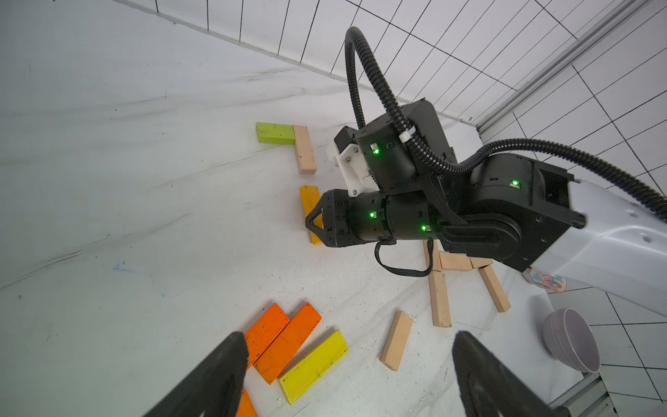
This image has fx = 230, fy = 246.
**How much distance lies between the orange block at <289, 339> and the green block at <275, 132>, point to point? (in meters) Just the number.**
0.294

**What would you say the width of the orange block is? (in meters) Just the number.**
0.030

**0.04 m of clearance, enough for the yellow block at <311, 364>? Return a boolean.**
True

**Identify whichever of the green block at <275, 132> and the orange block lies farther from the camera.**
green block

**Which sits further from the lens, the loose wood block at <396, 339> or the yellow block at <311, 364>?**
loose wood block

